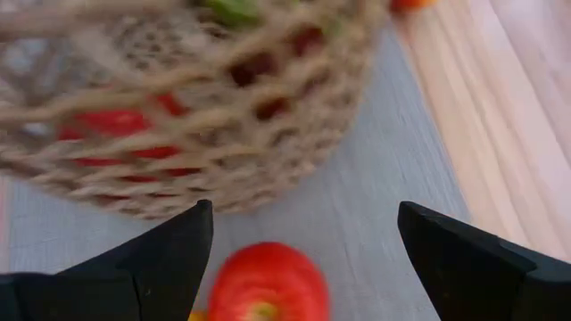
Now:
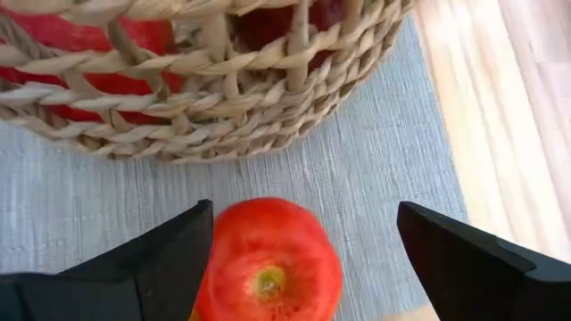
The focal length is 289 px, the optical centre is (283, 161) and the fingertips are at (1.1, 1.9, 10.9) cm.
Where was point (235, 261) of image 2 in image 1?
[236, 299]
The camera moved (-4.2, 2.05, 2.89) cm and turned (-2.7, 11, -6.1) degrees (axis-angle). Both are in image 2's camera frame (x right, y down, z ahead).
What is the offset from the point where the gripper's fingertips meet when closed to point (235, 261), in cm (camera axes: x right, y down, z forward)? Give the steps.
Same point in image 1: (236, 299)
Lens distortion: small
Corrected for the turn = (236, 299) rotated by (2.7, -11, 6.1) degrees = (164, 281)
Parallax in x = 164 - 235 = -71 px
Pixels from centre = 164 - 283 = -119 px
Depth = (focal length · move right - pixels from centre · move ahead) / parallax = (289 · (-4.2) - (-119) · 2.89) / (-71) = (-1213.8 - (-343.91)) / (-71) = -869.89 / (-71) = 12.3 cm
Right of the camera = (x - centre x) · depth / focal length = (235 - 283) · 12.3 / 289 = -2.0 cm
Down from the camera = (y - centre y) · depth / focal length = (261 - 161) · 12.3 / 289 = 4.3 cm
Offset = (right, down, depth) - fingertips = (-2.0, 4.3, 12.3) - (1.1, 1.9, 10.9) = (-3.1, 2.4, 1.4) cm
Would the fingertips close on that exact spot? no
